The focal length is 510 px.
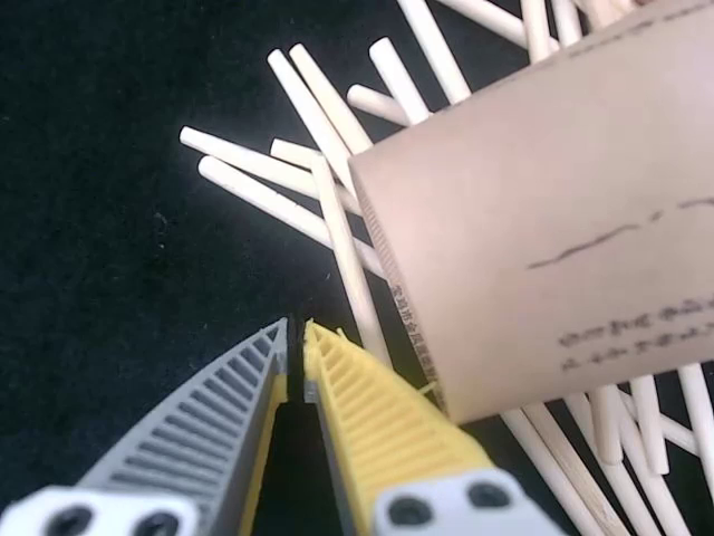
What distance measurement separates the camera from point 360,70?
13.6 cm

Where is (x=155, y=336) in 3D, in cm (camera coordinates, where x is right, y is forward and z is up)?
(-4.7, 12.6, -1.9)

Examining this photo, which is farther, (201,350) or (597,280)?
(201,350)

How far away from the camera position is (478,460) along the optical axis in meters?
0.086

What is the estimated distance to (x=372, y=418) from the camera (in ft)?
0.319

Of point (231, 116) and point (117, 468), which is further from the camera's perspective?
point (231, 116)

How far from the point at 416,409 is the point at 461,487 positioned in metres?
0.022

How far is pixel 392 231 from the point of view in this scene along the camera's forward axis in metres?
0.085

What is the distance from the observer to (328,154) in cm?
12.6

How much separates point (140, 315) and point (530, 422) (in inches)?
4.06

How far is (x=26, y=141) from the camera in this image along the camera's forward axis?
0.123 m

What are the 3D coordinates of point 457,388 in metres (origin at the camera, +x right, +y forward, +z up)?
(0.020, 0.088, -0.022)

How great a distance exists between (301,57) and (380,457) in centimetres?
9.6

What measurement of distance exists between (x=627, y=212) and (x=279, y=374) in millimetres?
77

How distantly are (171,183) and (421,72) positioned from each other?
7.3cm

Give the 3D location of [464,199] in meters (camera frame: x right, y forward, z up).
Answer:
(0.019, 0.080, 0.010)

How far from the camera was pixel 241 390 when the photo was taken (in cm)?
10.4

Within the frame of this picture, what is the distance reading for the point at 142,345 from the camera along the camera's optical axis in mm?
125

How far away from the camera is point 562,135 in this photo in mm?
76

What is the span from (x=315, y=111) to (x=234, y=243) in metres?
0.039

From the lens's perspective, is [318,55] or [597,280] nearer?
[597,280]
